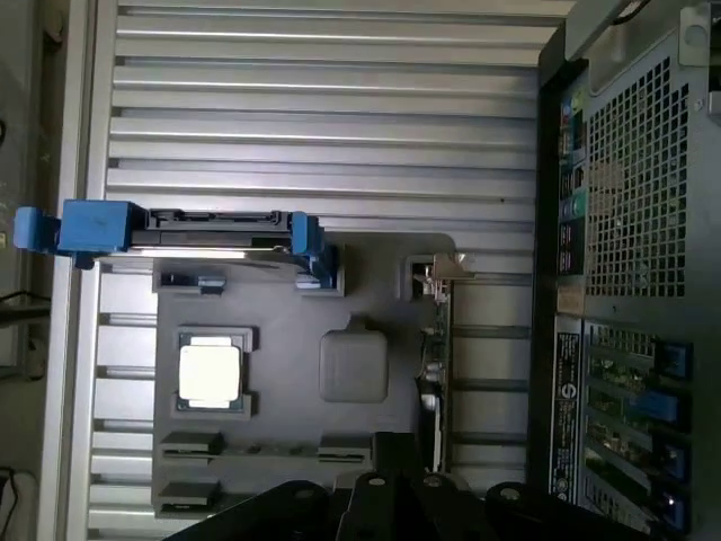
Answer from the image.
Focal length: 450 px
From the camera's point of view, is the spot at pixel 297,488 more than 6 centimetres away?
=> yes
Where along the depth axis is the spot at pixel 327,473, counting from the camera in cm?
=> 31.6
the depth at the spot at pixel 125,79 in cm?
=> 34.2
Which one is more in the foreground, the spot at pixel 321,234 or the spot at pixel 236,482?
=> spot at pixel 321,234
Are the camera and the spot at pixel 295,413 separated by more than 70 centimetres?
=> no
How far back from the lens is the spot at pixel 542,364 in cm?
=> 31.0
